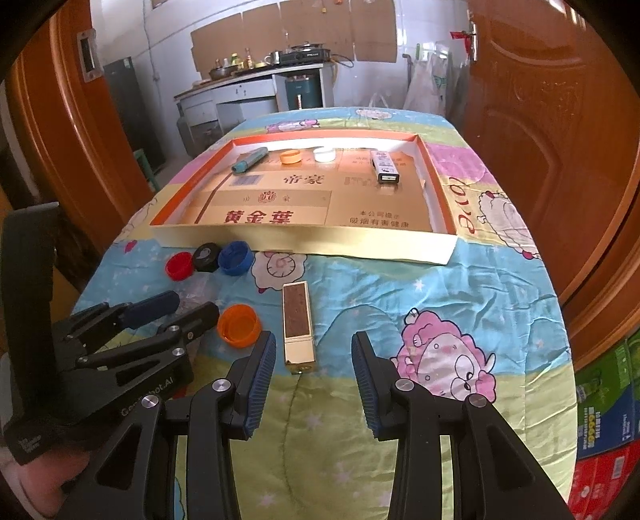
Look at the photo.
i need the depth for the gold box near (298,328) 14.9 centimetres
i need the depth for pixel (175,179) 36.4 centimetres
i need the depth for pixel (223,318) 16.7 centimetres
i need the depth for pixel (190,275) 21.2 centimetres
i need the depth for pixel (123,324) 14.1 centimetres
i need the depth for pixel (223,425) 6.2 centimetres
